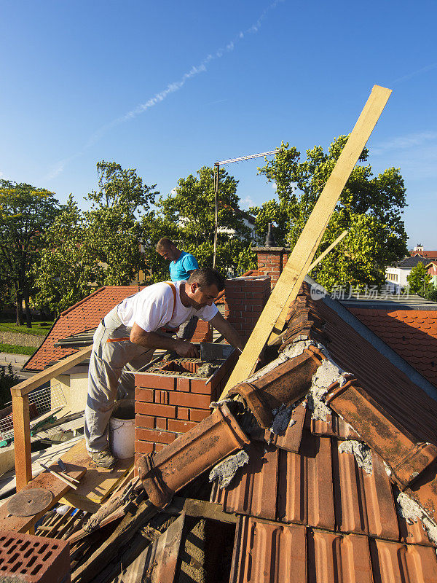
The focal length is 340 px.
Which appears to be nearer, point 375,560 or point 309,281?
point 375,560

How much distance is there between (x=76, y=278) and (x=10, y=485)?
62.1 ft

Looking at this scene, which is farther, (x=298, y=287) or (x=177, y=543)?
(x=298, y=287)

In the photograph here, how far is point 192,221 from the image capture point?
2548 centimetres

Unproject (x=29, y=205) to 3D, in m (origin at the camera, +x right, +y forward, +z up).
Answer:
(-17.77, 31.86, 8.11)

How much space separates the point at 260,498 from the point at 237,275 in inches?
912

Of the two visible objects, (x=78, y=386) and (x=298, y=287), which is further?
(x=78, y=386)

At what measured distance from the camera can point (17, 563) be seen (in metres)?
1.56

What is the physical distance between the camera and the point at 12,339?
89.9 feet

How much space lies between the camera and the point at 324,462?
1721 mm

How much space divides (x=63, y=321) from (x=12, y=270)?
2189 centimetres

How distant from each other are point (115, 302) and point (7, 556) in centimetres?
1265

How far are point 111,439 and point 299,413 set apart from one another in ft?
7.29

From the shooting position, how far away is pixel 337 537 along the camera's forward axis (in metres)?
1.50

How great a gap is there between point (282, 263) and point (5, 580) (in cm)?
718

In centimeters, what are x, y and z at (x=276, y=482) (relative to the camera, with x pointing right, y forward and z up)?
(29, 168, -95)

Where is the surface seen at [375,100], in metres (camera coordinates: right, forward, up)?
(0.88, 1.90, 1.07)

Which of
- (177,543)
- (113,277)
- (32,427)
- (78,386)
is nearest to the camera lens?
(177,543)

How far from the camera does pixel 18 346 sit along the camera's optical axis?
26219 millimetres

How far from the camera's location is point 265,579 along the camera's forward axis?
1409mm

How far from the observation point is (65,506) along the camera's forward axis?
3320 millimetres

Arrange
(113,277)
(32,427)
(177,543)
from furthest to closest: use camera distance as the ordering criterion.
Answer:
(113,277) > (32,427) > (177,543)

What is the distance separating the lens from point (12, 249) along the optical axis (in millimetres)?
31375
